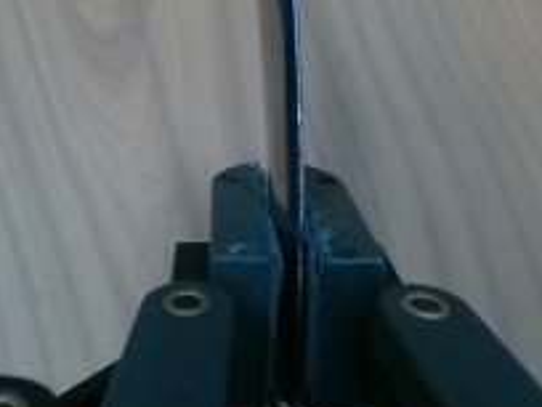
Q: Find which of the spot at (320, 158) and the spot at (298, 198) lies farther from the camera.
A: the spot at (320, 158)
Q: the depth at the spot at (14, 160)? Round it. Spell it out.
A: eleven centimetres
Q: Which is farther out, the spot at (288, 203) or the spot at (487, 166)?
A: the spot at (487, 166)
